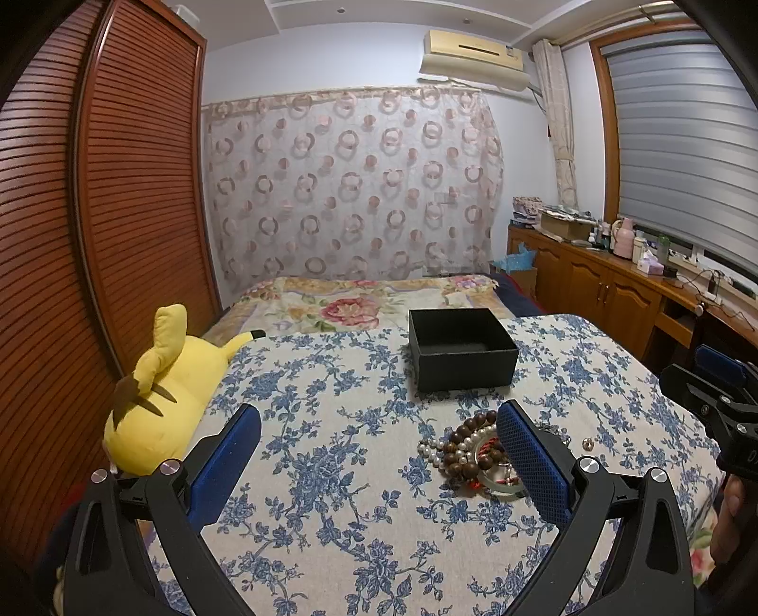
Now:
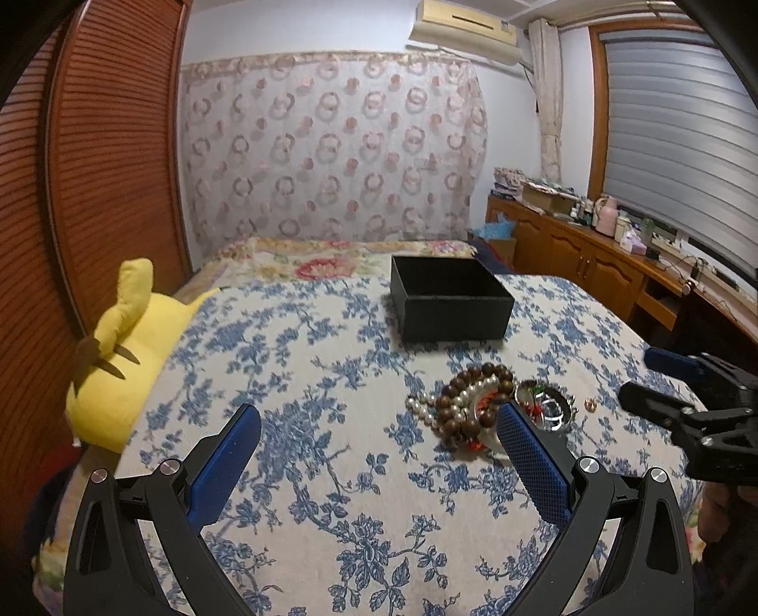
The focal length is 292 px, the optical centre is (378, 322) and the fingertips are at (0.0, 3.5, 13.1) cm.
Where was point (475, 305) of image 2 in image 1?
[483, 358]
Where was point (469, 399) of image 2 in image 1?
[473, 444]
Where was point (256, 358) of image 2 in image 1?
[289, 407]
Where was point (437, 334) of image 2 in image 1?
[448, 385]
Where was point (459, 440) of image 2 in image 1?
[461, 480]
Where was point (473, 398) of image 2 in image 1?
[476, 443]
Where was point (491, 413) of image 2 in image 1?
[489, 457]
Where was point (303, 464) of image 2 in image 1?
[329, 498]
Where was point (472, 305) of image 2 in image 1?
[479, 358]
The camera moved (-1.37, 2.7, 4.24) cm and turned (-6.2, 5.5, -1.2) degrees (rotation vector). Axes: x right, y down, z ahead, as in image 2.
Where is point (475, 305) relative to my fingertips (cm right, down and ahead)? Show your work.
In image 1: (483, 358)
Lens distortion: small
Corrected for the turn = (483, 358) rotated by (6.2, -5.5, 1.2) degrees = (451, 327)
Disparity in x = 451 - 475 = -24 px
Pixels from centre = 451 - 378 = 73 px
Depth = (focal length · move right - pixels from centre · move ahead) / disparity = (292 · (-1.37) - 73 · 4.24) / (-24) = (-400.04 - 309.52) / (-24) = -709.56 / (-24) = 29.6 cm
Right of the camera ≈ 10.2 cm
Down from the camera ≈ -1.7 cm
From the fingertips = (right, down, depth) - fingertips = (10.2, -1.7, 29.6) - (0.0, 3.5, 13.1) = (10.2, -5.2, 16.5) cm
Would closing now pinch that exact spot? no
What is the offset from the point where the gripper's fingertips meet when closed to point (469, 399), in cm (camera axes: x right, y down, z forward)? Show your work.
In image 1: (473, 444)
Lens distortion: too large to triangulate
Depth by eye ≈ 23.3 cm
Right of the camera ≈ 7.7 cm
Down from the camera ≈ 6.5 cm
From the fingertips = (right, down, depth) - fingertips = (7.7, 6.5, 23.3) - (0.0, 3.5, 13.1) = (7.7, 3.0, 10.2) cm
Would closing now pinch that exact spot? no
